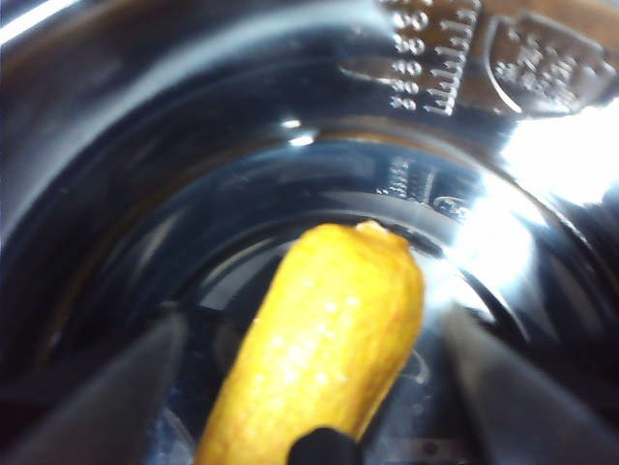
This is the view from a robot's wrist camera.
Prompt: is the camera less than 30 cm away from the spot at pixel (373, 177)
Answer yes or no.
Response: yes

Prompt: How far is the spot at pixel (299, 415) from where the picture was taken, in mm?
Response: 93 mm

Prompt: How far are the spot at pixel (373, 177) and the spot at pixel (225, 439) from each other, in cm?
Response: 9.3 cm

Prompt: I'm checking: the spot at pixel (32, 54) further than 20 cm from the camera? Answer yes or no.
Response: no

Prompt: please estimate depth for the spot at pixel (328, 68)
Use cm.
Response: 11.4 cm

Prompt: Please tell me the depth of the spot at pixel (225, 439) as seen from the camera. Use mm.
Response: 96 mm

